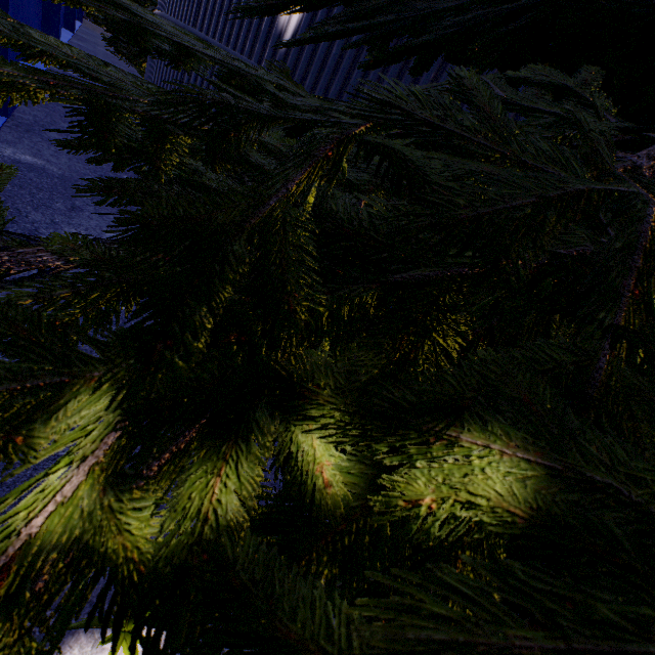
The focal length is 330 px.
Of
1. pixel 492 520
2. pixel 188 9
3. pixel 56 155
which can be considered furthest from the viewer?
pixel 56 155

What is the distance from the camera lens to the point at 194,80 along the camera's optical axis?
5.06m

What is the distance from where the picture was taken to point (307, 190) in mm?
968

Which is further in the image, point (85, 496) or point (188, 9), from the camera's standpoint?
point (188, 9)

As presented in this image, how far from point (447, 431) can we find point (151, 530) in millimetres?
708

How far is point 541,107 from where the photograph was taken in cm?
202

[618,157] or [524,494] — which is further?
[618,157]

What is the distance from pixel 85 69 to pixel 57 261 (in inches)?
34.3

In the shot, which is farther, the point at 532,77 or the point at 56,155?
the point at 56,155

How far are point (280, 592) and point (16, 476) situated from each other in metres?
2.53

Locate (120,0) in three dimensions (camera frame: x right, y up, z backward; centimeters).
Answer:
(-94, 149, -149)

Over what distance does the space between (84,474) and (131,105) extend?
4.10 feet

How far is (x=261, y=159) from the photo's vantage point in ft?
4.58

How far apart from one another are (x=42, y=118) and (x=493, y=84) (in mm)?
9088

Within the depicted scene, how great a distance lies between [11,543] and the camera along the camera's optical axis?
2.11 feet

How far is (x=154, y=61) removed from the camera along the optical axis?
624cm

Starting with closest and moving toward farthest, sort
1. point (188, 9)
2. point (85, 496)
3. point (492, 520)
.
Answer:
point (492, 520) → point (85, 496) → point (188, 9)

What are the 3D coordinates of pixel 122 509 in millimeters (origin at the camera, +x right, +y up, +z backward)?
(-462, -409, -737)

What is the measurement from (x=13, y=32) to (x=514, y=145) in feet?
6.33

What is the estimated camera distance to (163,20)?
1571 mm

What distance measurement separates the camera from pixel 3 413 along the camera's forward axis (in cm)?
71

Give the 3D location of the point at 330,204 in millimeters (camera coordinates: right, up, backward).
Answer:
(8, 387, -1027)

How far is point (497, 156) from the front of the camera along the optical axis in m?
1.26
